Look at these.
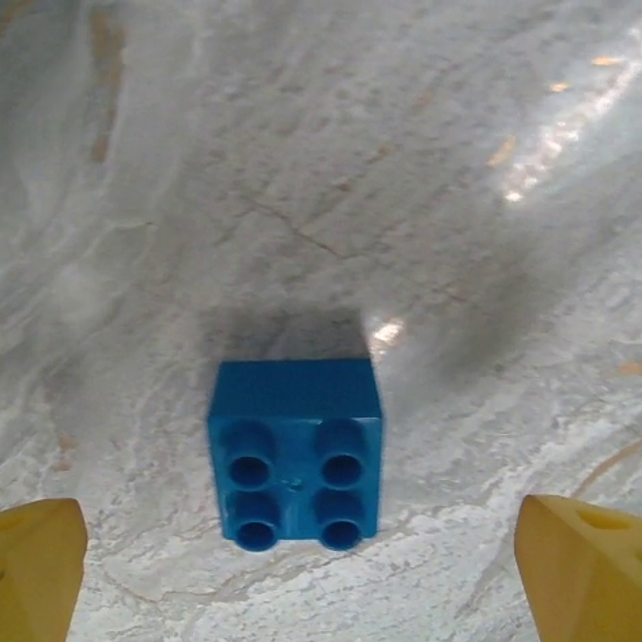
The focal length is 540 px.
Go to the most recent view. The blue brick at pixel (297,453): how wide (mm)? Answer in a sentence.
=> I'd say 31 millimetres.
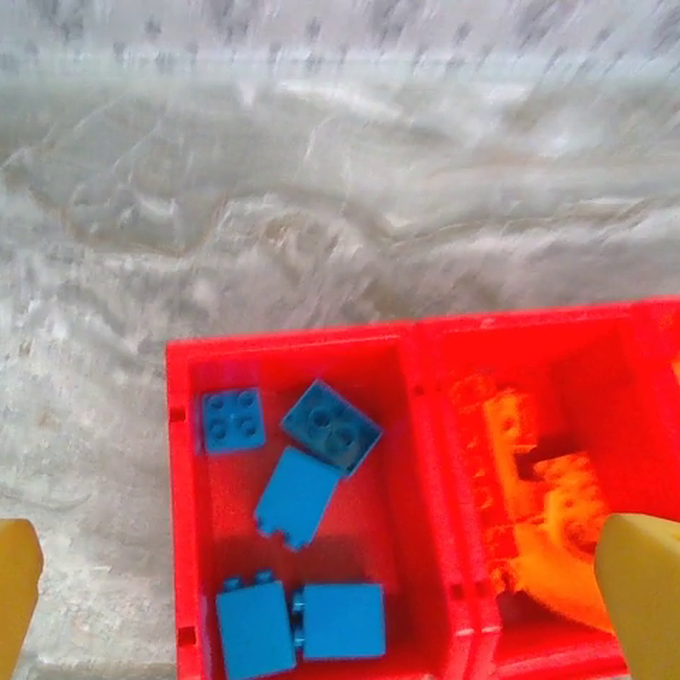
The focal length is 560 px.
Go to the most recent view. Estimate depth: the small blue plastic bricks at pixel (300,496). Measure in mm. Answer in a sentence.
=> It's roughly 281 millimetres from the lens.
